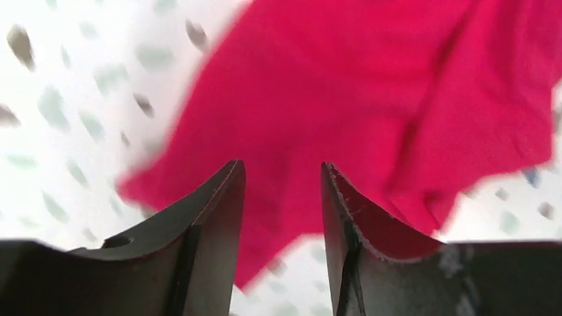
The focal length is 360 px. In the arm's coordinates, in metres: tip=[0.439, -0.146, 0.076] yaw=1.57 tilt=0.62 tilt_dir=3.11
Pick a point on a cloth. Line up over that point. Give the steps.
Cloth: at (405, 43)
Spot straight below the gripper: (283, 137)
Offset right in the picture ≈ 0.064 m
Offset up in the picture ≈ 0.049 m
Picture right, in the arm's axes = (cos(yaw), sin(yaw)) = (cos(1.57), sin(1.57)) = (0.001, 1.000)
Picture up, in the arm's axes = (-sin(yaw), cos(yaw)) = (-1.000, 0.001)
Move = offset right × picture right + offset up × picture up = 0.064 × (0.001, 1.000) + 0.049 × (-1.000, 0.001) = (-0.049, 0.064) m
Goal = tip + move = (0.439, -0.146) + (-0.049, 0.064) = (0.390, -0.082) m
Distance to move = √((-0.049)² + 0.064²) = 0.081 m
Lined up before moving (within 0.02 m)? 0.081 ≥ 0.02, so no
